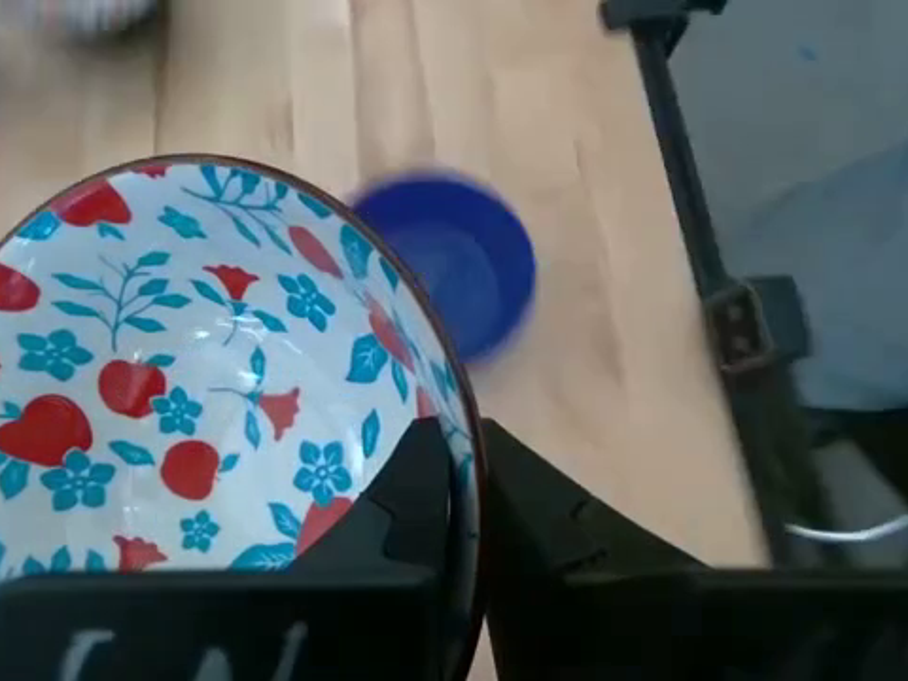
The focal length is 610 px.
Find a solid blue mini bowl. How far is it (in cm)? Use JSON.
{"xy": [456, 235], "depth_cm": 38.2}
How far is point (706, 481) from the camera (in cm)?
35.0
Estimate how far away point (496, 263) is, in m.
0.371
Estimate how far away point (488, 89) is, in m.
0.421
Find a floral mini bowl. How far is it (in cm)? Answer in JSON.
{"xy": [192, 362], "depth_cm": 14.2}
